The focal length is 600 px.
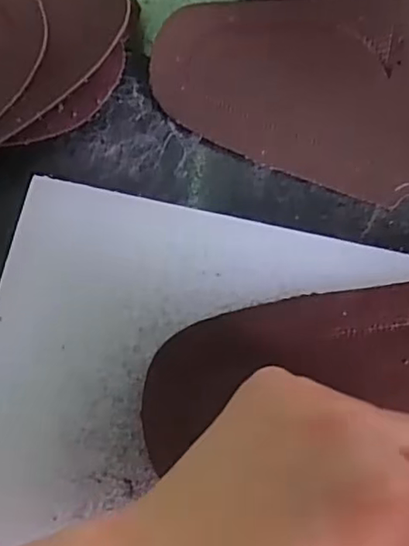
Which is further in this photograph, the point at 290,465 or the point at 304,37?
the point at 304,37

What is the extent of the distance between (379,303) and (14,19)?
0.21m

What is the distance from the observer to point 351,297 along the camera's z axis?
0.24 m

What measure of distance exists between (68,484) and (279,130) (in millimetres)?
181

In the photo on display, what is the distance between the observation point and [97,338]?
0.785ft

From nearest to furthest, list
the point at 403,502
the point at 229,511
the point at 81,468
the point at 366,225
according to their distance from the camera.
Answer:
the point at 403,502, the point at 229,511, the point at 81,468, the point at 366,225

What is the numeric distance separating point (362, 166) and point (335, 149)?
1.5cm

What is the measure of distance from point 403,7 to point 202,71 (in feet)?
0.35

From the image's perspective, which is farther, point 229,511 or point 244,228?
point 244,228

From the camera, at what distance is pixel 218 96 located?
0.941 ft

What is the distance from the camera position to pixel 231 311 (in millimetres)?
239

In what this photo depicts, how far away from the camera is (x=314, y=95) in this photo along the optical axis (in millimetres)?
288

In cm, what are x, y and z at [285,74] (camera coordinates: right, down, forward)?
(4.0, -9.7, 29.1)

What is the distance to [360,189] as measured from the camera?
279 mm

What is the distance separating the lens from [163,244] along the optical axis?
24.5 centimetres

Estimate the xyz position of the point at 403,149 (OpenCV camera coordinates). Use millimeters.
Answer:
(94, -59, 280)

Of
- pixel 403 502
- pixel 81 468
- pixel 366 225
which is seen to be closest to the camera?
pixel 403 502

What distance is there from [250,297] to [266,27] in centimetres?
14.5

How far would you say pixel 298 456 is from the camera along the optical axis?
158 mm

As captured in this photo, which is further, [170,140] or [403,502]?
[170,140]

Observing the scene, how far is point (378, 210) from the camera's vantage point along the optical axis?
0.912 ft

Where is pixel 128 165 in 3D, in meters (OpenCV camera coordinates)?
(-0.036, -0.051, 0.286)

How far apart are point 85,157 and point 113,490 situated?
151mm
